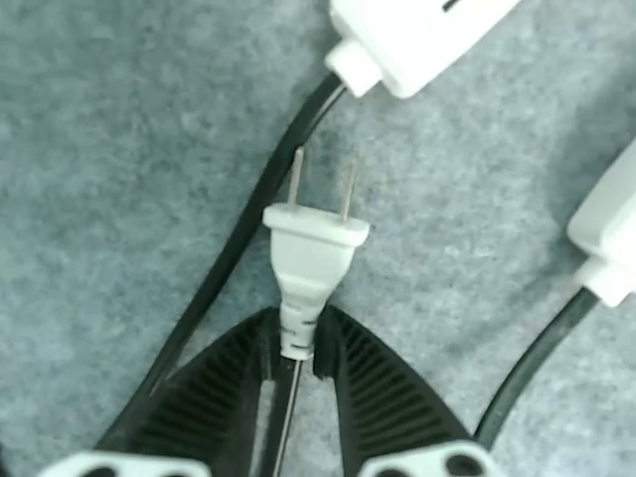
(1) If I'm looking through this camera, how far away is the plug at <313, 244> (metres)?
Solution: 0.096 m
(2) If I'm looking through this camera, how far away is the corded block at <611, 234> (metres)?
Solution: 0.096 m
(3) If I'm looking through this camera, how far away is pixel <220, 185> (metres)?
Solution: 0.106 m
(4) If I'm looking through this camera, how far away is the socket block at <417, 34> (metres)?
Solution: 0.082 m
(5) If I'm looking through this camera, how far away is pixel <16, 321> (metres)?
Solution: 0.114 m
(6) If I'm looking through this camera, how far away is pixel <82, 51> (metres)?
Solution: 0.102 m
